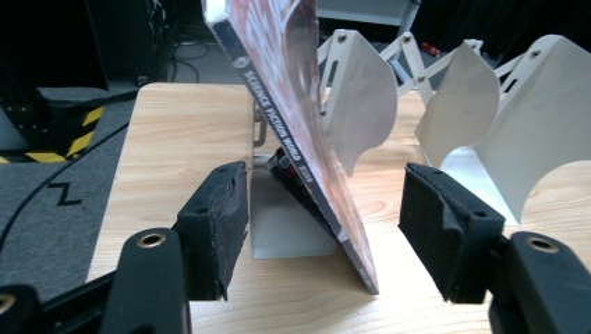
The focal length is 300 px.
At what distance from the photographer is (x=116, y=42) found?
51.67 inches

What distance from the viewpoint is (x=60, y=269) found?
0.830 metres

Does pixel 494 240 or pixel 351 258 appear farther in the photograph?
pixel 351 258

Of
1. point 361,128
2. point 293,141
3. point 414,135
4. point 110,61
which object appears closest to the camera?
point 293,141

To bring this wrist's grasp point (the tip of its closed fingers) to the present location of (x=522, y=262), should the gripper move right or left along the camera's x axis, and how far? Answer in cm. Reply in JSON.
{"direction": "right", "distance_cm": 3.4}

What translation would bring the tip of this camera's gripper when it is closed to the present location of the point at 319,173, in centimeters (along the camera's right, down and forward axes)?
(0.4, -0.4, 5.1)

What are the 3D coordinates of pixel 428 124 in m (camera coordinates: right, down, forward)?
(0.171, -0.056, 0.389)

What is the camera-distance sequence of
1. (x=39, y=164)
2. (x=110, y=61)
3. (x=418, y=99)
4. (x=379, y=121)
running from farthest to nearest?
1. (x=110, y=61)
2. (x=39, y=164)
3. (x=418, y=99)
4. (x=379, y=121)

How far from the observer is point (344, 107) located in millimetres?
330

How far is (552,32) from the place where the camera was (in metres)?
1.227

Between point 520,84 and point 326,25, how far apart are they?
1.782 meters

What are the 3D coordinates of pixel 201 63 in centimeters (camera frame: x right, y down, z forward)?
(-51.6, -57.2, 165.2)

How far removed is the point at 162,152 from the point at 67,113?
1167 millimetres

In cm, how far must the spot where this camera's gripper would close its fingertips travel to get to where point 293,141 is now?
2.4

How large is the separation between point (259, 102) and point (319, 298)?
0.215 m

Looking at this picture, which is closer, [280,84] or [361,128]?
[280,84]

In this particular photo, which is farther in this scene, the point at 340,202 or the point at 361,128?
the point at 361,128

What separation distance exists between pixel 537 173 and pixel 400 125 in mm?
179

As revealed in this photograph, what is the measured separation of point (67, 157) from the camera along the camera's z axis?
107.9cm

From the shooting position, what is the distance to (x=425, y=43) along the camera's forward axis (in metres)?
2.346

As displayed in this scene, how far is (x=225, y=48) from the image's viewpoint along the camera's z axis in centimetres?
9.2

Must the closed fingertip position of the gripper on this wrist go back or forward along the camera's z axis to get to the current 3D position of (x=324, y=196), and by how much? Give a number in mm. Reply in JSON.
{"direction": "forward", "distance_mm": 40}

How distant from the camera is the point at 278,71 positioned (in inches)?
5.78

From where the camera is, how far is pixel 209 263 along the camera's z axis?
0.073m

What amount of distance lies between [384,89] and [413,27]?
7.821ft

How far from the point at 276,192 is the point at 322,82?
130 mm

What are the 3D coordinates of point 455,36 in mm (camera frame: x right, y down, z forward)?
(1224, -1006, 2307)
